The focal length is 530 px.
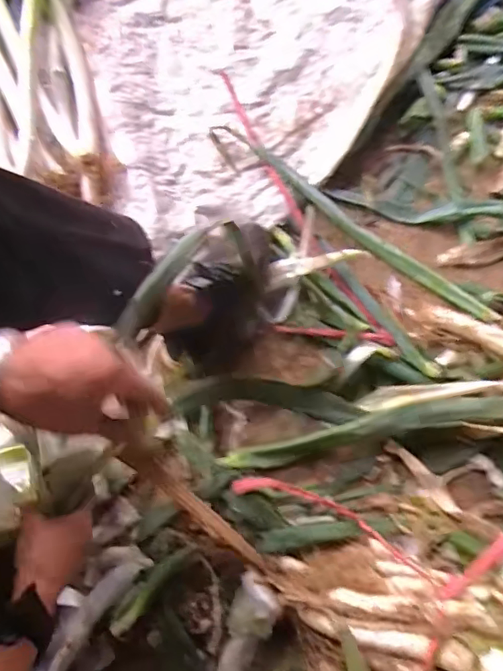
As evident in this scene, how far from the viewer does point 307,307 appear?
0.817 meters

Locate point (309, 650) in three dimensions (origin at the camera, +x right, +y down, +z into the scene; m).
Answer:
(0.073, 0.399, 0.648)

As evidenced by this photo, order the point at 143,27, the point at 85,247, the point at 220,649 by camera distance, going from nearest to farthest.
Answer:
the point at 85,247 → the point at 220,649 → the point at 143,27

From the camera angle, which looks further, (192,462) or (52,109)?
(52,109)

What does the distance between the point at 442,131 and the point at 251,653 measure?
86.1 cm

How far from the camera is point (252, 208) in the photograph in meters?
0.854

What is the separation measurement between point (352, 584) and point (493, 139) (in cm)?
74.9

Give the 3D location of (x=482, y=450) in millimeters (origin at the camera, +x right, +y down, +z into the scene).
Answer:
(334, 167, 765)

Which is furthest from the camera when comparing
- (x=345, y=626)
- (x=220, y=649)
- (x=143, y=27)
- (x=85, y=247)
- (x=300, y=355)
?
(x=143, y=27)

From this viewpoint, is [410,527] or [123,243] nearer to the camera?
[123,243]

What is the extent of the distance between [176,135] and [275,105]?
17.7 cm

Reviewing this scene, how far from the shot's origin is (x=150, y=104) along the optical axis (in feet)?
2.935

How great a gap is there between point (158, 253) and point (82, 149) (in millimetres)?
197

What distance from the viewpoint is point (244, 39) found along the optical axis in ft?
3.104

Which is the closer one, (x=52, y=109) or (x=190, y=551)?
(x=190, y=551)

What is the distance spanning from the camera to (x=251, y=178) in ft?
2.857

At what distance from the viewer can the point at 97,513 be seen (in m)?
0.741

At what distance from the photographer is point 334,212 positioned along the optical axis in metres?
0.877

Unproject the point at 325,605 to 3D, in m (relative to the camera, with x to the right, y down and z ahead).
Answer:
(0.092, 0.335, 0.639)

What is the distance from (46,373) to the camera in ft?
1.128

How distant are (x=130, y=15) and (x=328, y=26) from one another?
337 mm

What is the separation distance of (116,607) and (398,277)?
636 millimetres

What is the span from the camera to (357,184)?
89.2cm
